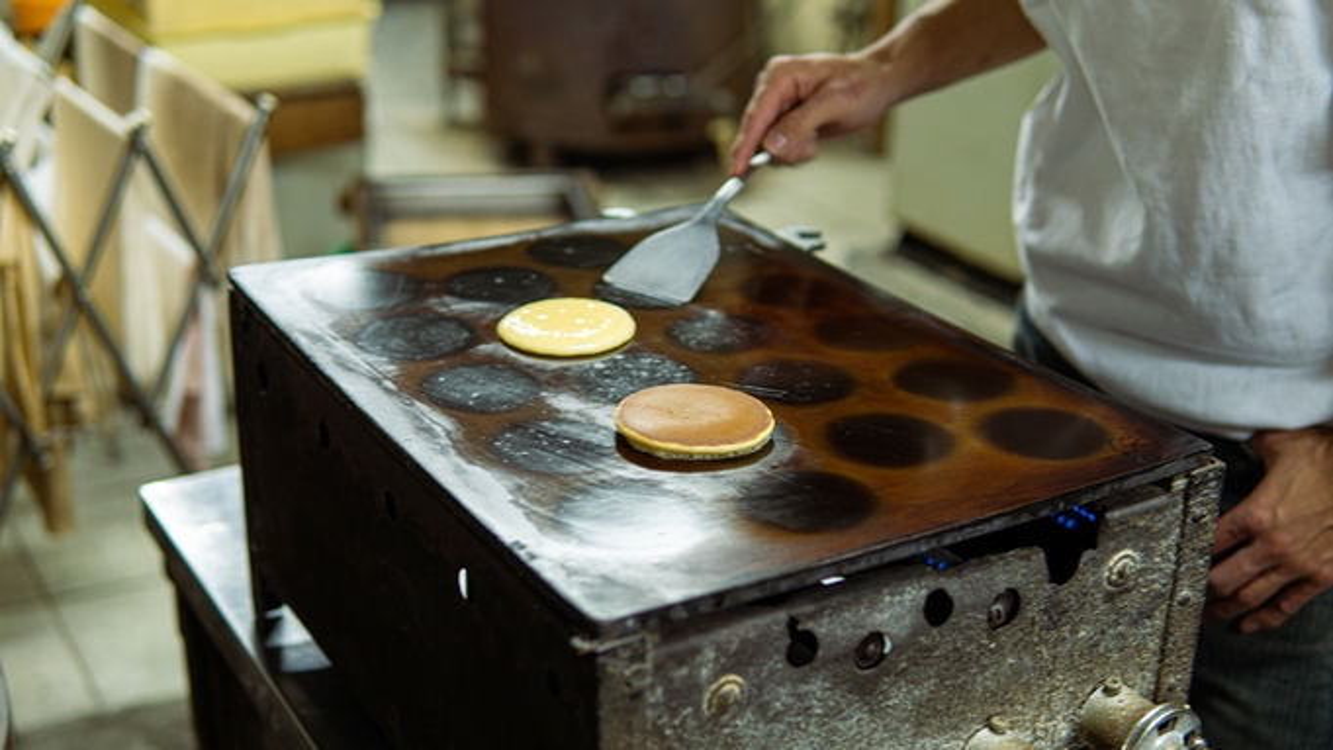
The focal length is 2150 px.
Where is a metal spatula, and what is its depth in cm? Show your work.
Position in the image: (678, 251)
Edge pixels: (633, 292), (768, 161)
Apparent size = √((768 - 633)² + (292 - 161)²) = 188 px
Physical size ≈ 14.5 cm
Distance from the camera = focal length · physical size / apparent size = 2150 · 14.5 / 188 = 165.8 cm
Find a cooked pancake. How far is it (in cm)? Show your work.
Position in the image: (693, 421)
Edge pixels: (615, 420), (772, 425)
Apparent size = √((772 - 615)² + (425 - 420)²) = 157 px
Physical size ≈ 10.0 cm
Distance from the camera = focal length · physical size / apparent size = 2150 · 10.0 / 157 = 136.9 cm
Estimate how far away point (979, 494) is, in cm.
131.5
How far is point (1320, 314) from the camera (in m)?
1.557
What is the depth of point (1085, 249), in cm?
167.1
